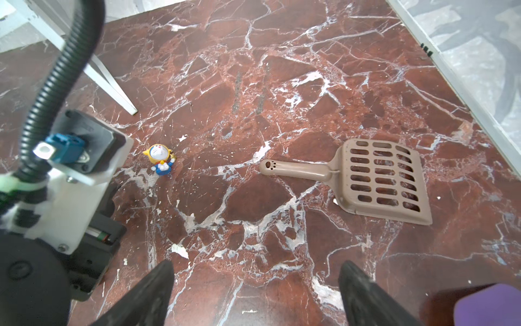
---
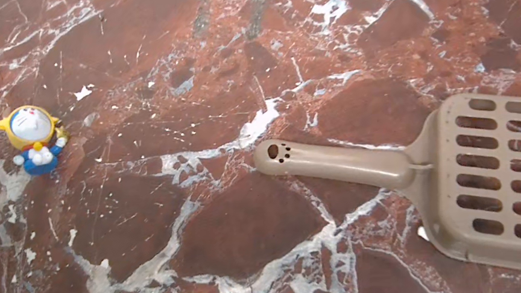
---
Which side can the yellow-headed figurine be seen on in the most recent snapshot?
left
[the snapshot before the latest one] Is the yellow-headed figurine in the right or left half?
left
